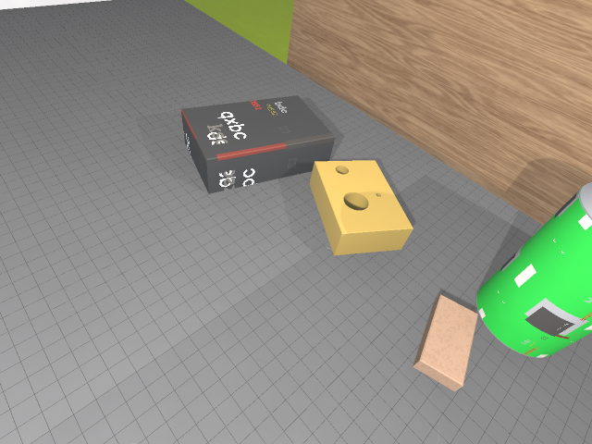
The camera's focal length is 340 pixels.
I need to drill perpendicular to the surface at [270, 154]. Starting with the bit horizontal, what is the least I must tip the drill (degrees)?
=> 0
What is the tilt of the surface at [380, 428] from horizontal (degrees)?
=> 0
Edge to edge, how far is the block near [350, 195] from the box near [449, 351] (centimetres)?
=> 5
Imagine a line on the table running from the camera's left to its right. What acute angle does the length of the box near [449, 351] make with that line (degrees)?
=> 60
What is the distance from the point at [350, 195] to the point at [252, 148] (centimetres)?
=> 10
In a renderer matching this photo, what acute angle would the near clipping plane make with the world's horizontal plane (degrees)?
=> 43
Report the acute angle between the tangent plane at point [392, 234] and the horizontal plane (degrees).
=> 89
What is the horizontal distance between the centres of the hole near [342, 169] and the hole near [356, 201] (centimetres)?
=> 4
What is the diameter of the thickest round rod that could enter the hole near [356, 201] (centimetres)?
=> 2
